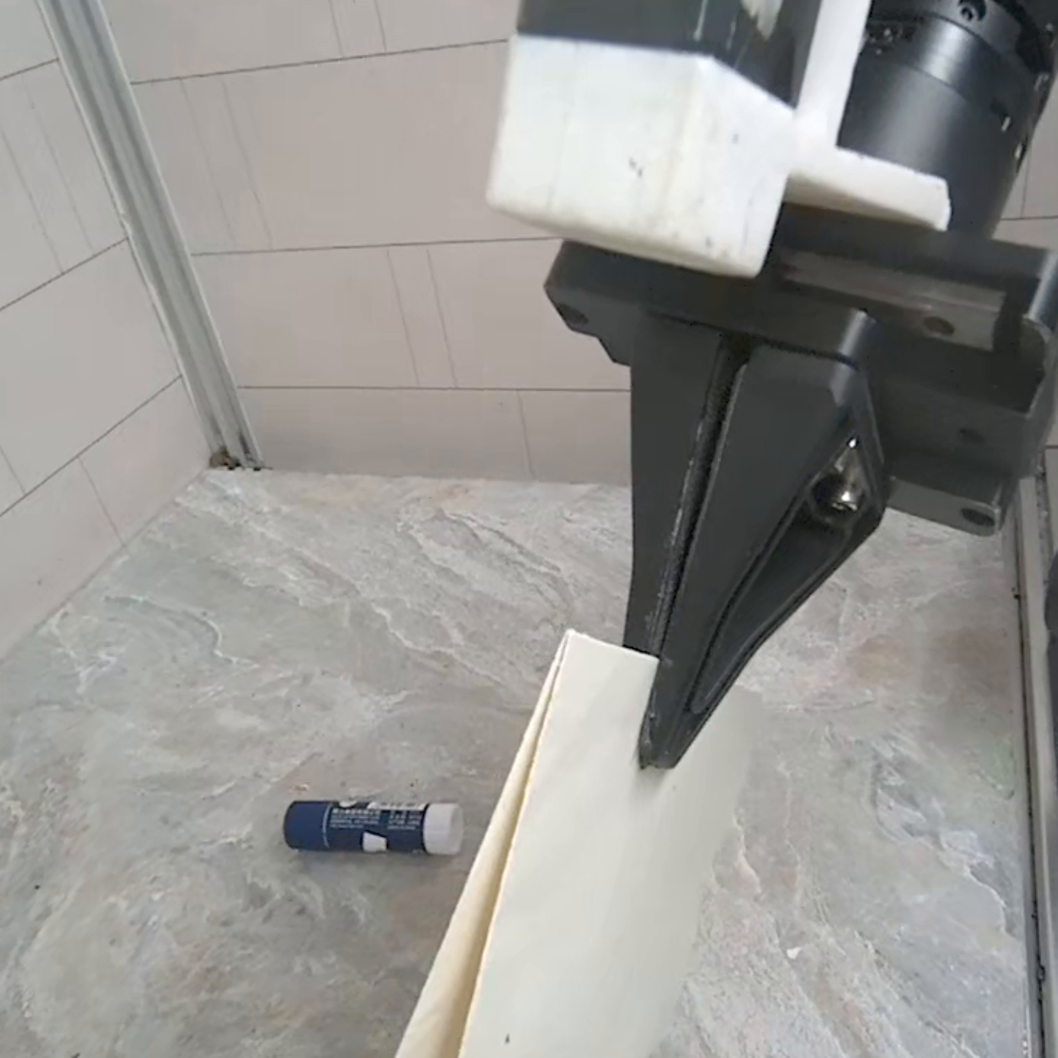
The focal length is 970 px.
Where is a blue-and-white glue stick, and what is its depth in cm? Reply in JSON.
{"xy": [359, 827], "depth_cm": 53.1}
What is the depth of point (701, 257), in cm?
12.4
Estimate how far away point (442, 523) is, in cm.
79.5
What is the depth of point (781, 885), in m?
0.494
